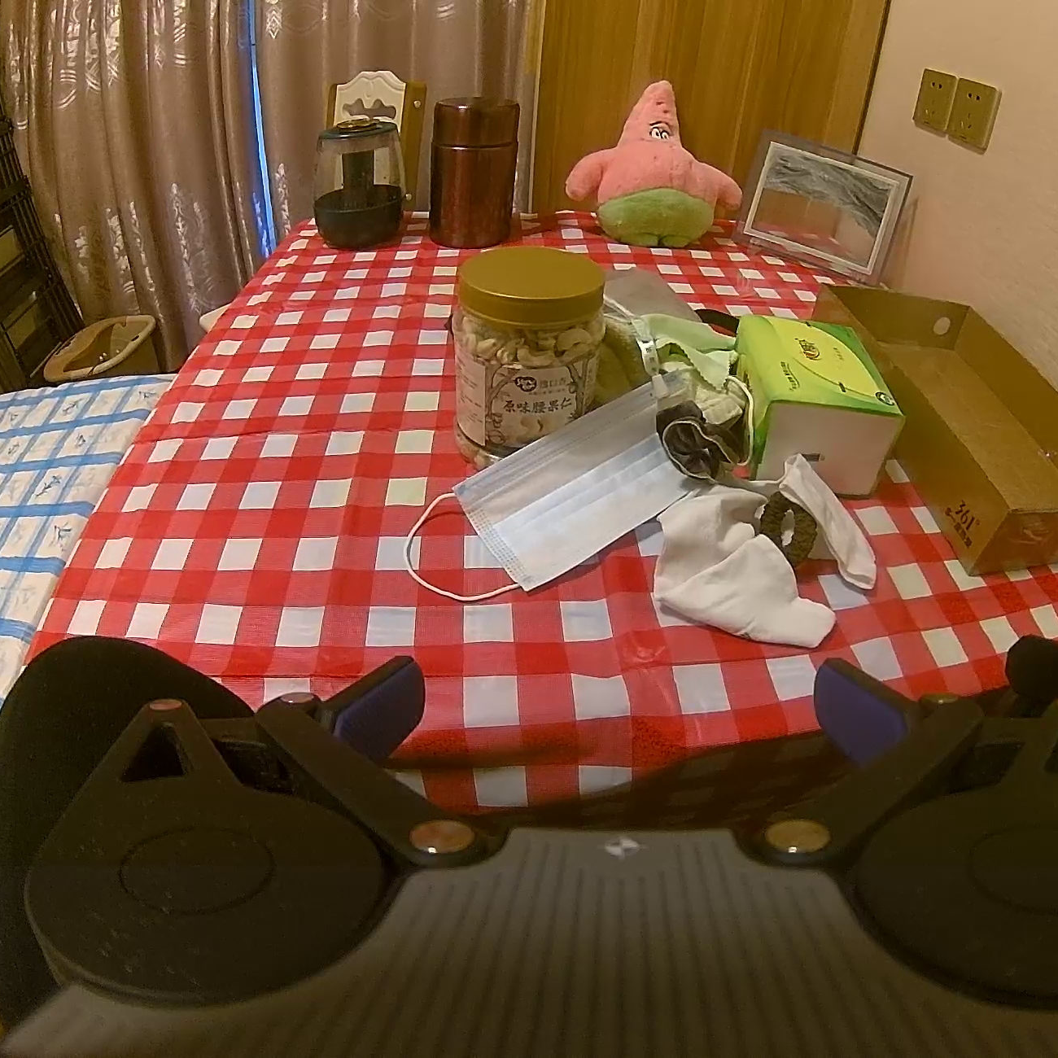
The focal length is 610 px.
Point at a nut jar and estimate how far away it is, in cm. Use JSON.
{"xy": [525, 325], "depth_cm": 34.1}
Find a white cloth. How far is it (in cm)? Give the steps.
Position in the image: (719, 574)
Endpoints: (698, 491), (821, 640)
Size in the image = sqrt((821 - 698)^2 + (640 - 491)^2) = 193 px
Real size: about 11.4 cm
Depth = focal length * real size / size in the image = 610 * 11.4 / 193 = 36.0 cm
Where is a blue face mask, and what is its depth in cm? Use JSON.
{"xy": [557, 501], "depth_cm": 39.4}
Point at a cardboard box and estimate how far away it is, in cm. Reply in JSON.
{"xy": [1009, 468], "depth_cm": 48.6}
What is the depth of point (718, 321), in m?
0.594
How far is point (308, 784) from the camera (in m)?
0.068
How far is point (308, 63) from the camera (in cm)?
115.7
